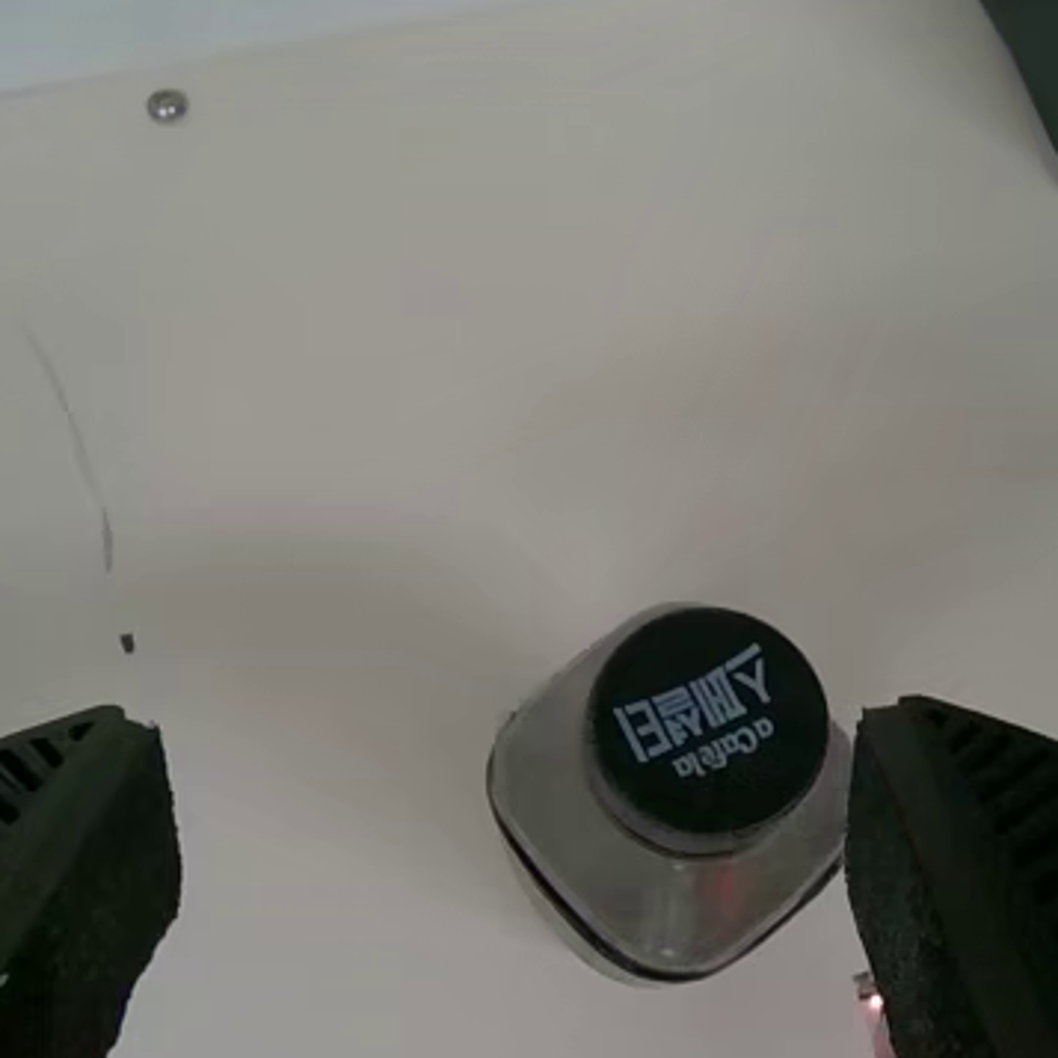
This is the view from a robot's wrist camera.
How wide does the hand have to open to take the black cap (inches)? 1.5
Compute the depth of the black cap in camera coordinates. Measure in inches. 7.2
